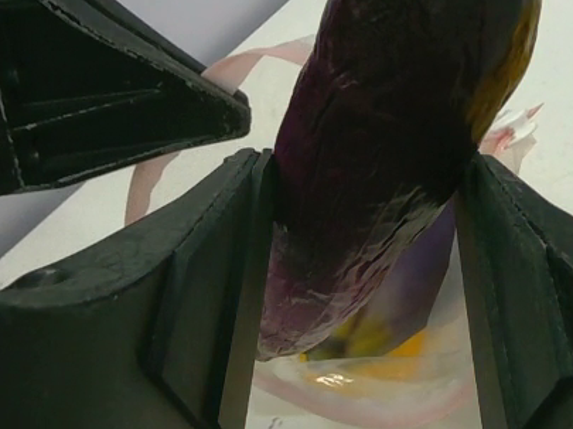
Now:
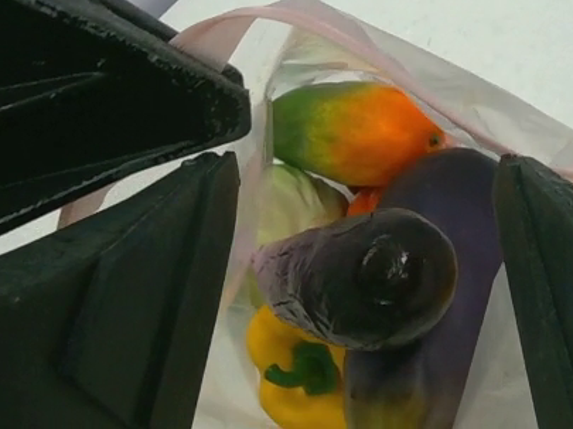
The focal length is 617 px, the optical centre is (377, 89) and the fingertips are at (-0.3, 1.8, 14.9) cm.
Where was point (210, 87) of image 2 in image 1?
[223, 103]
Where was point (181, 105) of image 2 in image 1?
[205, 113]
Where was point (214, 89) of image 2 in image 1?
[225, 105]
